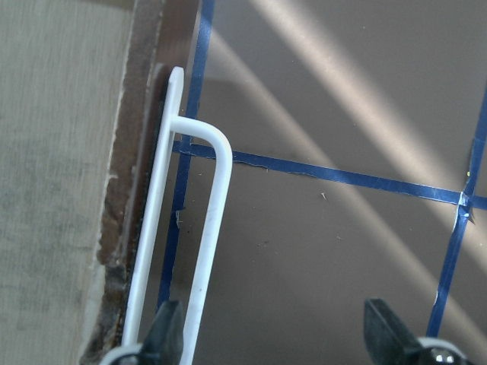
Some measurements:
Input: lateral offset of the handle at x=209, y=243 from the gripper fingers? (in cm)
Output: left: 2.9
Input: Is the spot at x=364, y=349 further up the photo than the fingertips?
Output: no
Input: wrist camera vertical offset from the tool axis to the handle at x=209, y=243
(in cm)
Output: up: 2.9
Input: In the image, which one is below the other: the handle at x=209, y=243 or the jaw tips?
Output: the jaw tips
